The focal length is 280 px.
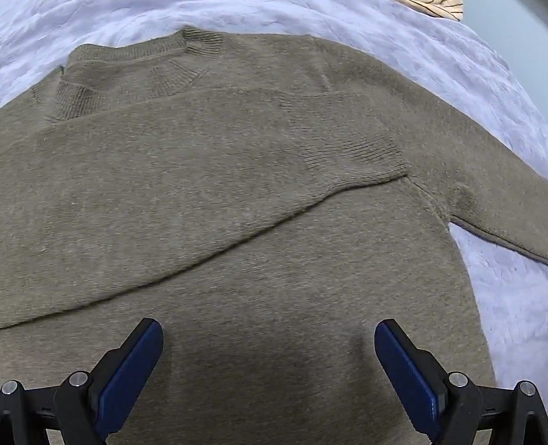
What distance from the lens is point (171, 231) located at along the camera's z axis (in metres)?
0.139

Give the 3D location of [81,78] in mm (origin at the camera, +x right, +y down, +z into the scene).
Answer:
(-152, -119, 160)

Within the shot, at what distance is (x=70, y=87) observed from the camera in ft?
0.510

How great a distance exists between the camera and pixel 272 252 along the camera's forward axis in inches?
5.71

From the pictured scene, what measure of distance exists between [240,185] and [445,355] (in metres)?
0.168

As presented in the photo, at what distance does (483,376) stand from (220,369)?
18.6cm

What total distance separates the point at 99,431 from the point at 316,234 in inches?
5.36

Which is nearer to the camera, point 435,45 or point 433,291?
point 433,291

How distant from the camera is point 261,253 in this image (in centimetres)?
14.3

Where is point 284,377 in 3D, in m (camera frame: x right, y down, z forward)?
(0.006, 0.075, 0.119)

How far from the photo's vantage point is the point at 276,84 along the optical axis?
0.195m

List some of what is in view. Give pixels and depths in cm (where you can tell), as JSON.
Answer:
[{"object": "pale lilac bedspread", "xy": [41, 13]}, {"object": "olive-brown knit sweater", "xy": [220, 188], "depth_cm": 15.3}]

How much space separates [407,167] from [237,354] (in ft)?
0.543

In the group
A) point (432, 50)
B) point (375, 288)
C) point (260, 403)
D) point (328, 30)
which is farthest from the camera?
point (432, 50)

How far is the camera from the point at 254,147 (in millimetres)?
166

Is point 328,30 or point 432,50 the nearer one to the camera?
point 328,30

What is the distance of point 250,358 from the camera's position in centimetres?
12.1

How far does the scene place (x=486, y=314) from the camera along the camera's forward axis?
15.8 centimetres
